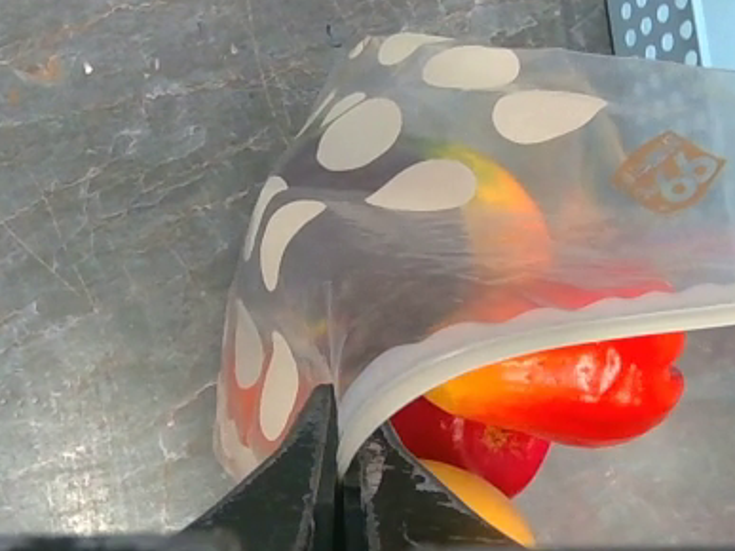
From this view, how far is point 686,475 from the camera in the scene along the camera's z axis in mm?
421

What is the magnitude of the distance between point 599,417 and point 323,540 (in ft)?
0.499

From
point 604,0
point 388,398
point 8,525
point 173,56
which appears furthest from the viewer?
point 604,0

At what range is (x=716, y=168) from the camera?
0.471ft

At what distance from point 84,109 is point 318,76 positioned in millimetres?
118

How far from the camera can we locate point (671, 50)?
1.223ft

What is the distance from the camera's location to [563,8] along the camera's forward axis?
42.7 cm

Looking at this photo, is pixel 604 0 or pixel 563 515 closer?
pixel 563 515

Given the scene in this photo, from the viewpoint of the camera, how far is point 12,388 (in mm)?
344

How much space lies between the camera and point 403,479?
3.77 inches

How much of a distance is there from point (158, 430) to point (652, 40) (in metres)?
0.319

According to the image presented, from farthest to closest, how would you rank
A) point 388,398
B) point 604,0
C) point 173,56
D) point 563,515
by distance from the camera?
1. point 604,0
2. point 563,515
3. point 173,56
4. point 388,398

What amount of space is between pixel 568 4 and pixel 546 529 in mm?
294

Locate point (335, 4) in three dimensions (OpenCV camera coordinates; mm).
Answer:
(-17, -143, 396)

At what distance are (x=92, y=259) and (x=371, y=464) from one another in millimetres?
291

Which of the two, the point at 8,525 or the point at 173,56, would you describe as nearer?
the point at 8,525

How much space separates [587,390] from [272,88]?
24.3cm

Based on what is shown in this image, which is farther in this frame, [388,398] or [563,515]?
[563,515]

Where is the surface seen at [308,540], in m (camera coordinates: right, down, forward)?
(-0.006, 0.028, 0.077)

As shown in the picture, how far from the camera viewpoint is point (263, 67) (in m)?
0.385

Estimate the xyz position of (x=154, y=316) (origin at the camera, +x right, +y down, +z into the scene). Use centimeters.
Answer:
(-10.5, 2.0, 36.2)

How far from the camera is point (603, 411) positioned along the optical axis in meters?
0.215

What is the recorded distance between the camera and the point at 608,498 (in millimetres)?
409
